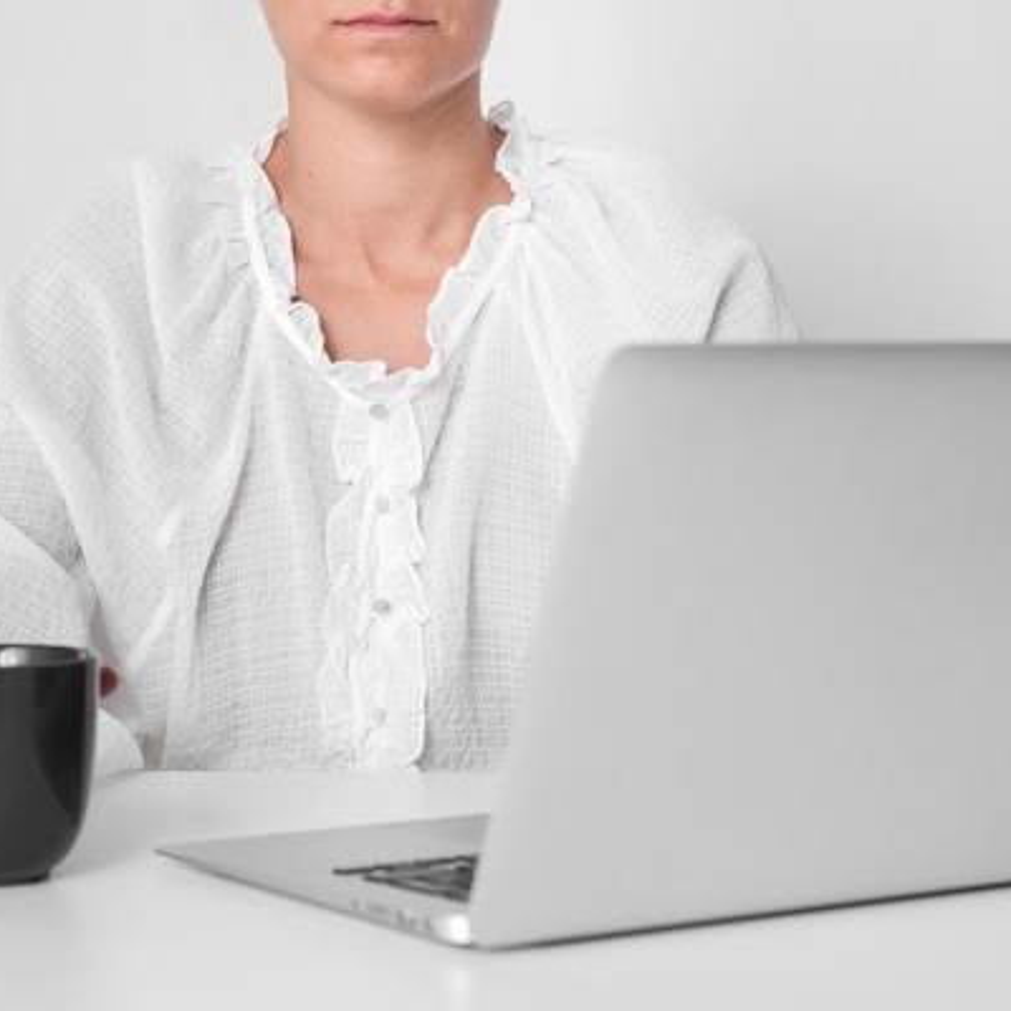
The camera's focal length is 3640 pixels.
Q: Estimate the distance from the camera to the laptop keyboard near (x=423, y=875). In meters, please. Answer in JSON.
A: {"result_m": 1.34}
